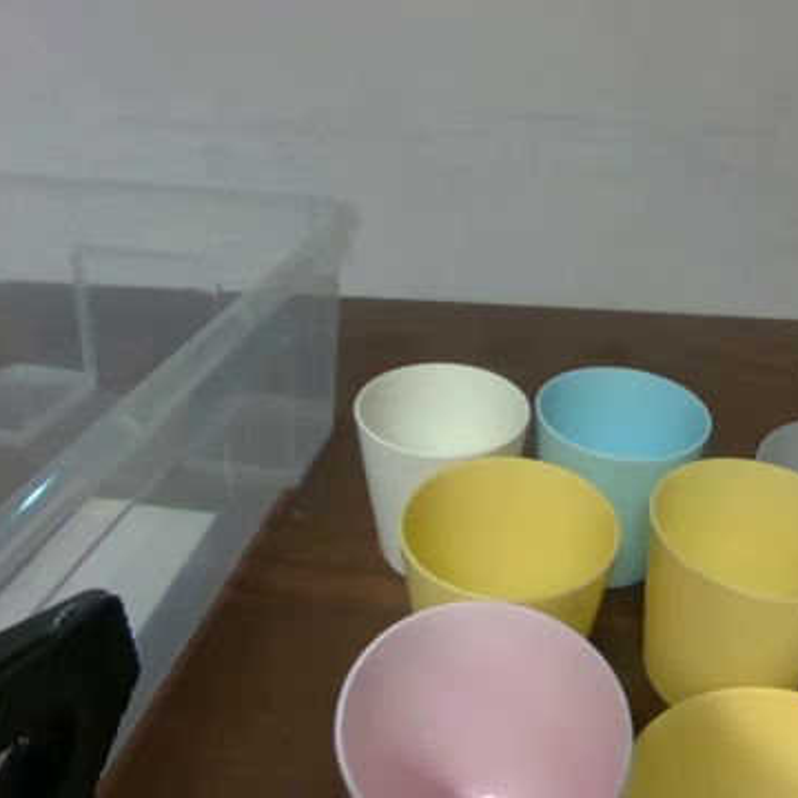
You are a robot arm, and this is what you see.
The left/right displacement of the pink cup relative to the tool tip is 5 millimetres to the right.
Measured in the wrist cam image, the pink cup's vertical distance from the end effector's aim line is 116 millimetres down.
